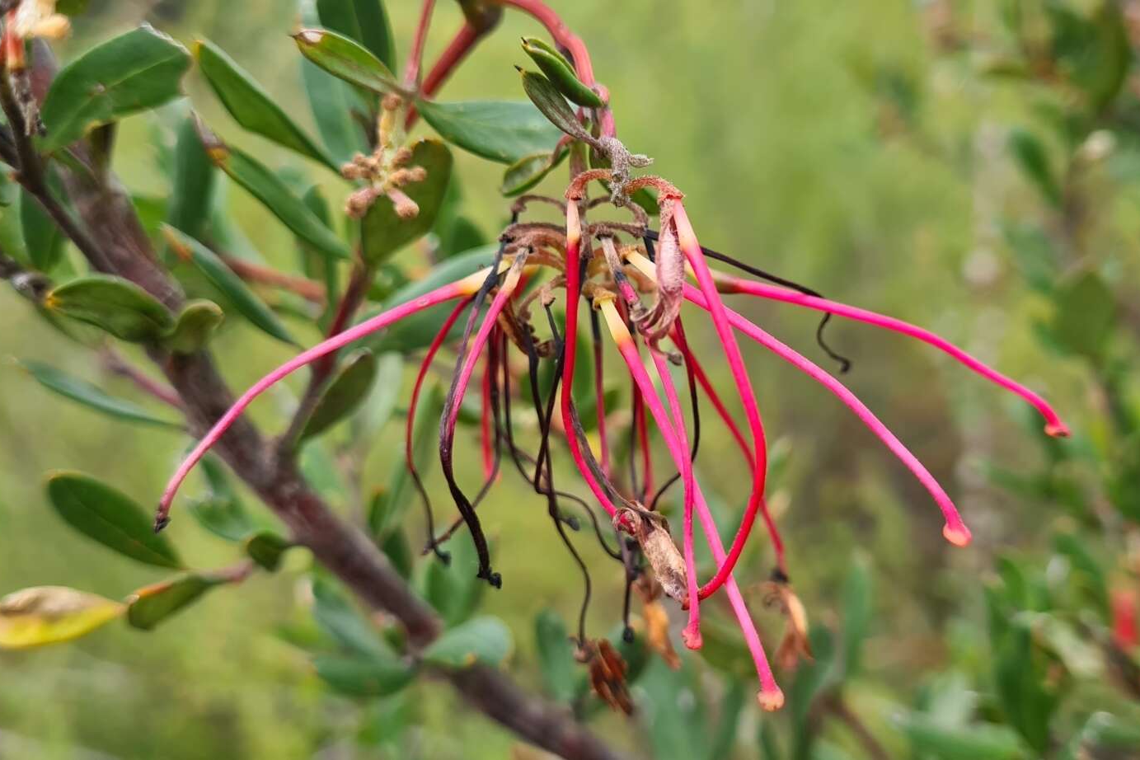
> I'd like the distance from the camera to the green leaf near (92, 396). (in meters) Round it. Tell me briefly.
0.12 metres or so.
